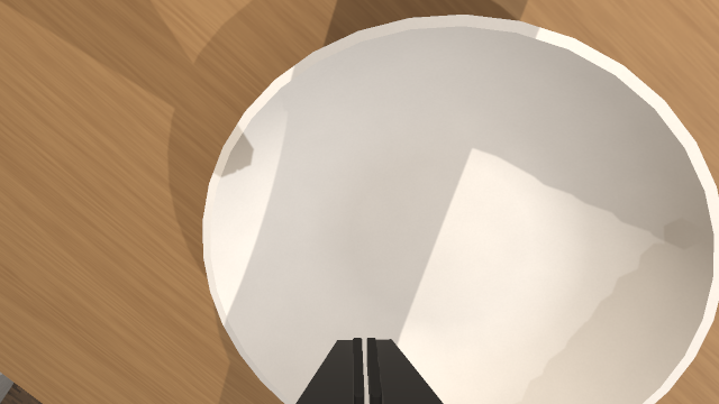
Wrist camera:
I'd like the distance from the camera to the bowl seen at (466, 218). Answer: 17.4cm
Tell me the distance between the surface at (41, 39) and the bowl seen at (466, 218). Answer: 18.9cm
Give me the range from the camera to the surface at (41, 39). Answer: 18.5cm
